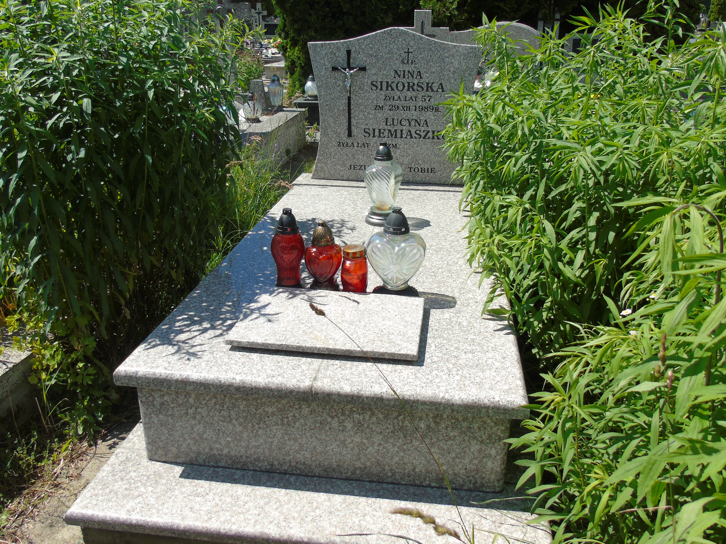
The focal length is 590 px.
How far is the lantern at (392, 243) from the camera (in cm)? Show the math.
Endpoints: (421, 236), (383, 285)
Real span ~ 18.6 cm
Apparent span = sqrt((421 - 383)**2 + (285 - 236)**2) = 62 px
Depth = focal length * real span / apparent span = 590 * 18.6 / 62 = 177.0 cm
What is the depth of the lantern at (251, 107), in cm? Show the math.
Endpoints: (251, 92), (251, 123)
Real span ~ 25.6 cm
Apparent span = 123 - 92 = 31 px
Depth = focal length * real span / apparent span = 590 * 25.6 / 31 = 487.2 cm
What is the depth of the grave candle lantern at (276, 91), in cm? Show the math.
Endpoints: (274, 74), (274, 112)
Real span ~ 35.3 cm
Apparent span = 112 - 74 = 38 px
Depth = focal length * real span / apparent span = 590 * 35.3 / 38 = 548.1 cm
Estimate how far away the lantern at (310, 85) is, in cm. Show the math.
Endpoints: (311, 74), (315, 99)
Real span ~ 26.3 cm
Apparent span = sqrt((315 - 311)**2 + (99 - 74)**2) = 25 px
Depth = focal length * real span / apparent span = 590 * 26.3 / 25 = 620.7 cm
